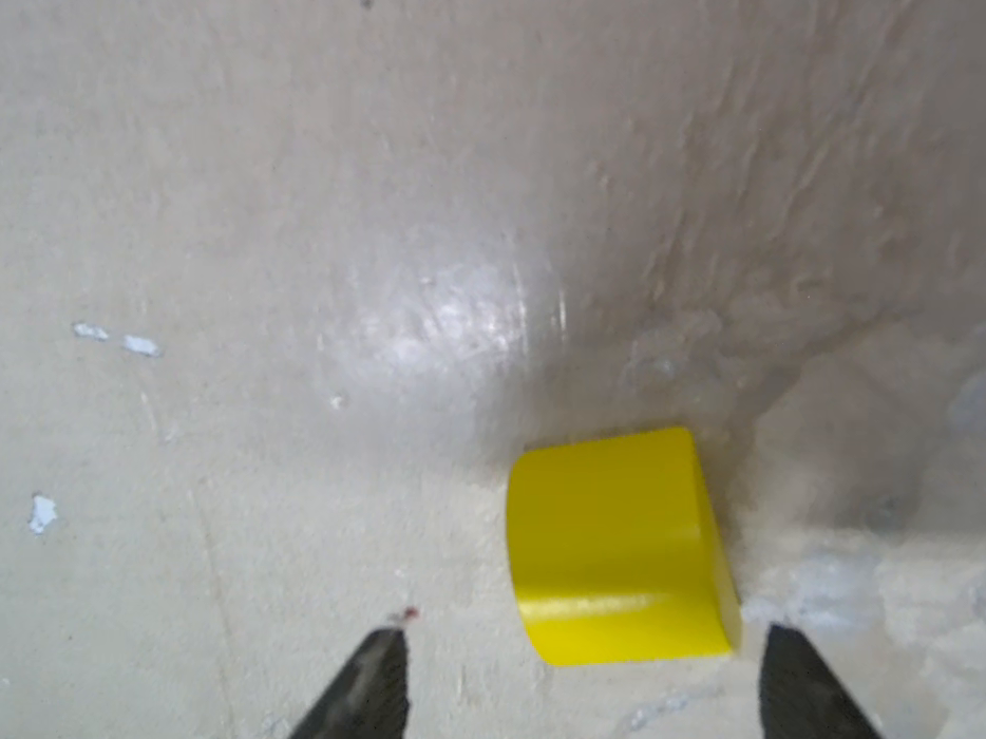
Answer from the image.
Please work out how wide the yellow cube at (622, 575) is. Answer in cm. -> 3.0 cm
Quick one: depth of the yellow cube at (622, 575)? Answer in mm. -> 100 mm
